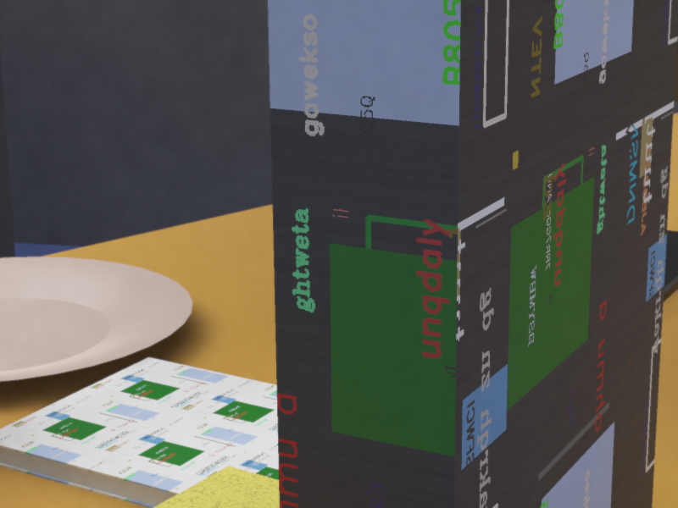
Query: depth from camera for the point at <240, 228>
Result: Approx. 46.6 inches.
Query: depth from camera for the point at <377, 90>
Result: Approx. 16.5 inches.
Query: depth from camera for the point at <558, 422>
Result: Approx. 20.3 inches.
Query: depth from camera for the point at <663, 170>
Result: Approx. 23.3 inches.
Query: depth from camera for the point at <61, 394>
Result: Approx. 33.2 inches.
Query: depth from camera for the point at <142, 414>
Result: Approx. 30.8 inches.
Query: How far does the camera sit from the point at <69, 400>?
Result: Approx. 31.6 inches.
